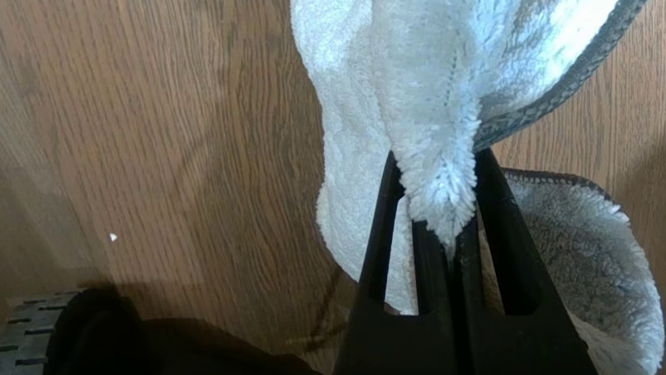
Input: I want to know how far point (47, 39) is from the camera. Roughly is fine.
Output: Roughly 46 cm from the viewpoint.
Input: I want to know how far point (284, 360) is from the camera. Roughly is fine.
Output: Roughly 59 cm from the viewpoint.
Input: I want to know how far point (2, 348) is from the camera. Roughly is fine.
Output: Roughly 46 cm from the viewpoint.
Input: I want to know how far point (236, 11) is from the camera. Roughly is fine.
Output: Roughly 43 cm from the viewpoint.
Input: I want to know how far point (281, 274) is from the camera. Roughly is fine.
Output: Roughly 54 cm from the viewpoint.
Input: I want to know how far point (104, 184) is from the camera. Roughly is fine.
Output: Roughly 51 cm from the viewpoint.
